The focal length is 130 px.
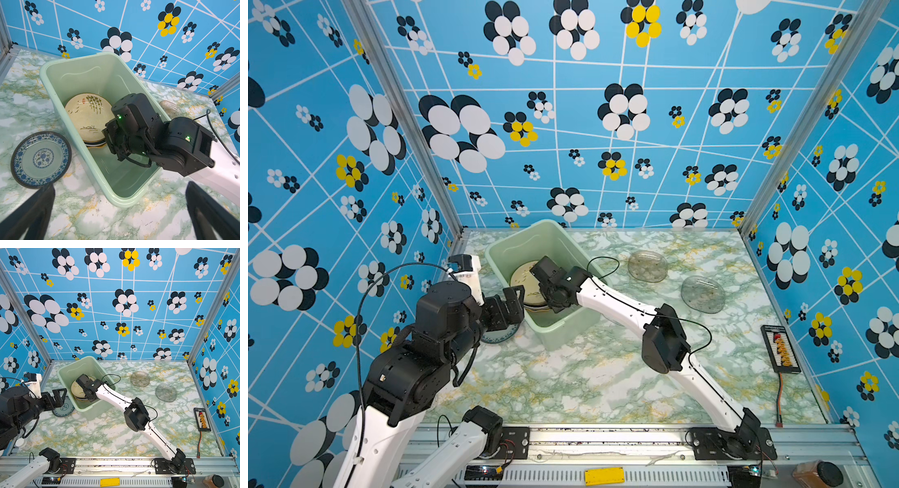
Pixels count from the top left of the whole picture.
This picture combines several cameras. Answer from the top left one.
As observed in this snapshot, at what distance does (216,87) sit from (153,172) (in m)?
0.892

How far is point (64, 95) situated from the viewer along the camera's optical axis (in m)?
0.443

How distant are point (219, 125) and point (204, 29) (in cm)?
51.2

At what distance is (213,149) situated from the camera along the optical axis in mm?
210

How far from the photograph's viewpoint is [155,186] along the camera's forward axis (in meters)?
0.492

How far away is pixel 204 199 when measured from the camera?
0.261ft

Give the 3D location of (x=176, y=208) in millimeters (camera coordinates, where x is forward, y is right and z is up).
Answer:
(482, 195, -285)

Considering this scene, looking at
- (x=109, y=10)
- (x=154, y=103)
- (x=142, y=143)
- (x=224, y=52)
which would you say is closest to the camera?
(x=142, y=143)

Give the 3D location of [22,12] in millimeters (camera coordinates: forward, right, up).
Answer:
(472, -362, 375)

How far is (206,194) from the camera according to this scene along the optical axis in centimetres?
8.4

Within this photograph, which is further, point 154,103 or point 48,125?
point 48,125

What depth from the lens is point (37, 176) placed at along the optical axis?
37.4 centimetres

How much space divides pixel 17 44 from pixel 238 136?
1224 millimetres

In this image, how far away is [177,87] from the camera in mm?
868

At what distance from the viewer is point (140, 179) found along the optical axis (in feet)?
1.022

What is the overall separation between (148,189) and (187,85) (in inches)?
26.30

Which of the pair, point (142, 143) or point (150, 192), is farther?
point (150, 192)
